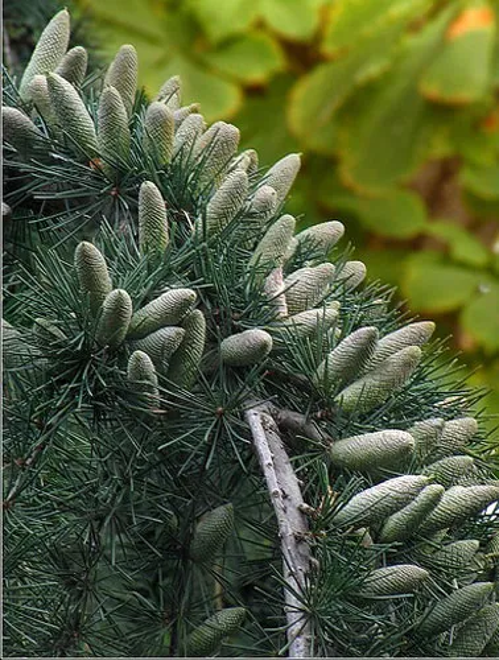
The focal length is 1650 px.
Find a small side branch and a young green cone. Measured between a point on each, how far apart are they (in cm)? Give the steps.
Small side branch: at (285, 523), depth ≈ 77.3 cm
Young green cone: at (380, 500), depth ≈ 77.5 cm
Gap in the image plane ≈ 4.6 cm
Depth gap = 77.5 − 77.3 = 0.2 cm
Straight-line distance = √(gap in the image plane² + depth gap²) = √(4.6² + 0.2²) = 4.6 cm
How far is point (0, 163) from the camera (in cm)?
90.9
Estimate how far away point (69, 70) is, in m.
0.950
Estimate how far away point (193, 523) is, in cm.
86.8
